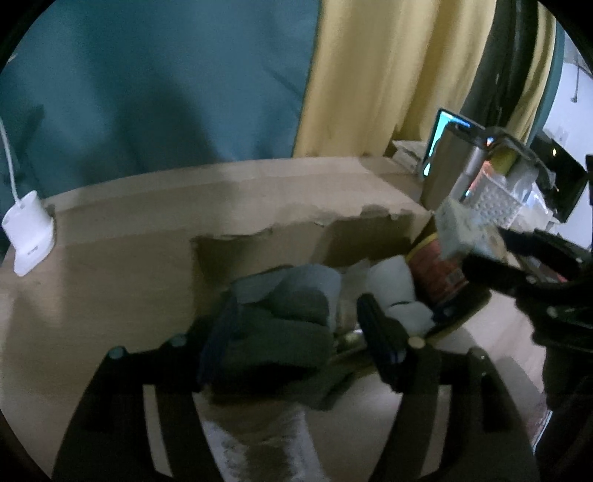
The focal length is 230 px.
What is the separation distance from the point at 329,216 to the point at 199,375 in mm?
274

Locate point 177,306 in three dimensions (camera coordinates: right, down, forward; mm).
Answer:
(-112, 64, 190)

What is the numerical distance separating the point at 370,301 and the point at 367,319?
0.033 feet

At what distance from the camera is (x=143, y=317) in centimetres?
17.3

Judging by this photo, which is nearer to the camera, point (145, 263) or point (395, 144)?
point (145, 263)

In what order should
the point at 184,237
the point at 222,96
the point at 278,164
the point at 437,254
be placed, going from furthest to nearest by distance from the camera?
the point at 278,164, the point at 222,96, the point at 184,237, the point at 437,254

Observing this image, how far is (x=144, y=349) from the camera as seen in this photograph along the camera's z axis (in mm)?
152

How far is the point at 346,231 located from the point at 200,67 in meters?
0.30

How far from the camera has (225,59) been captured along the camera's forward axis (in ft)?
0.79

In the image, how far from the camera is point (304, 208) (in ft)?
1.05

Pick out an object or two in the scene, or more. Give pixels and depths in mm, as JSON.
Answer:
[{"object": "tissue pack", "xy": [463, 230], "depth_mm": 115}]

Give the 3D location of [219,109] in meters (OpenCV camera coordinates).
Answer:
(-0.120, -0.206, 0.306)

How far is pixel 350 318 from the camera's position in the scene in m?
0.17

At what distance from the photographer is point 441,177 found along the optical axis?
314mm

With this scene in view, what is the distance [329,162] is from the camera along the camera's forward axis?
1.441 ft

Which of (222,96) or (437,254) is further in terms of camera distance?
(222,96)

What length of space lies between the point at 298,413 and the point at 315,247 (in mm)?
143

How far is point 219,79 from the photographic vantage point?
0.26m
